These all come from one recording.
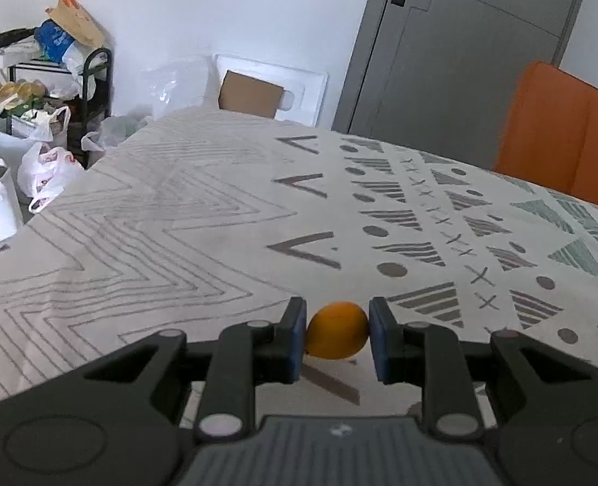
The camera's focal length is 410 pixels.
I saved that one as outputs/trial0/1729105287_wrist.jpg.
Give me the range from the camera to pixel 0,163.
around 1027 millimeters
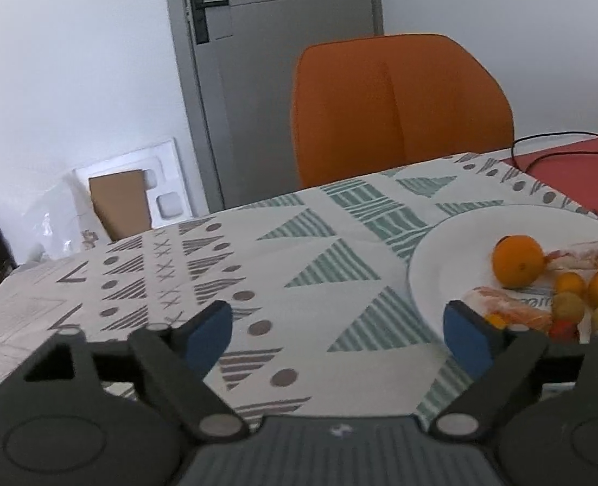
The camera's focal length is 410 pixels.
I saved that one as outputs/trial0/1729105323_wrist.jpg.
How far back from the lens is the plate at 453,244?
around 312 millimeters
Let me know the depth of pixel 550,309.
around 259 millimeters
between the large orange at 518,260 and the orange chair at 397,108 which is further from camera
the orange chair
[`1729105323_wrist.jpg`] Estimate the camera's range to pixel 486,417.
around 60 millimeters
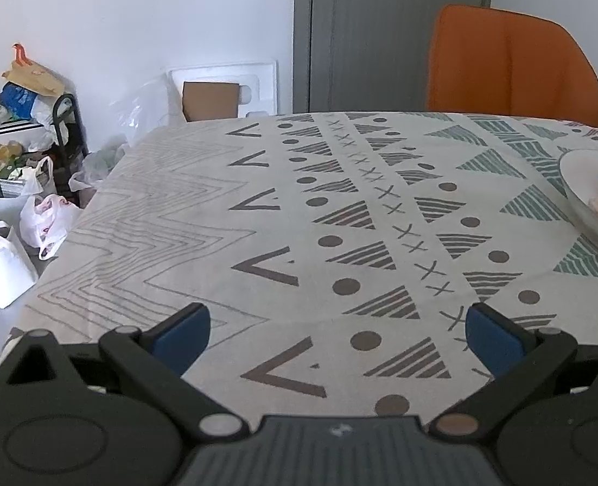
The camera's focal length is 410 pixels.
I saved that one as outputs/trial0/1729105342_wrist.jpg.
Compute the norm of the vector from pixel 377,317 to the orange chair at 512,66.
around 787 millimeters
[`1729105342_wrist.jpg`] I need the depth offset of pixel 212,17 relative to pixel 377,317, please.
around 1185 millimeters
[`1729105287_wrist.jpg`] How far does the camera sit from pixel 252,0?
around 1344 millimeters
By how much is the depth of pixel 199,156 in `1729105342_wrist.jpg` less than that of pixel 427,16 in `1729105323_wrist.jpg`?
808 millimeters
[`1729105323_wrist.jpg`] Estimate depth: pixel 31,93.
around 1279 millimeters
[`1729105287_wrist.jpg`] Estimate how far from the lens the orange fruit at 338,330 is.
around 135 millimeters
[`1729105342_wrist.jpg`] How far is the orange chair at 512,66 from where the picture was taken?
around 747 millimeters
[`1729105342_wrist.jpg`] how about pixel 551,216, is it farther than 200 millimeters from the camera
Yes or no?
yes
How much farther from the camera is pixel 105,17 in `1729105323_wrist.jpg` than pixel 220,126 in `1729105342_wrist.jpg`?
745 millimeters
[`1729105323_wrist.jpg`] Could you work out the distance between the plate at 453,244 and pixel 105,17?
around 1538 millimeters
